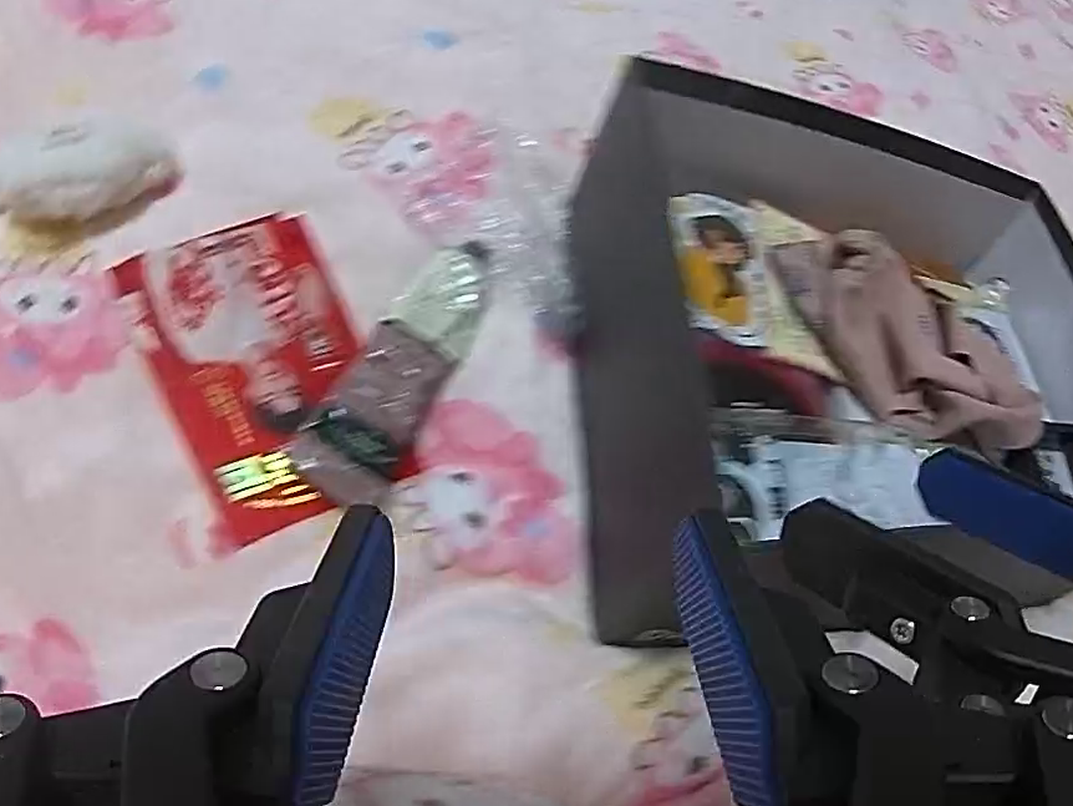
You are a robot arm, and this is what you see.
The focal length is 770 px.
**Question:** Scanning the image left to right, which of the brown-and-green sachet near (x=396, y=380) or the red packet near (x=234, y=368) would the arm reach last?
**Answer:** the brown-and-green sachet

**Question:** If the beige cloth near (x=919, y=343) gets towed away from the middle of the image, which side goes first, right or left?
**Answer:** right

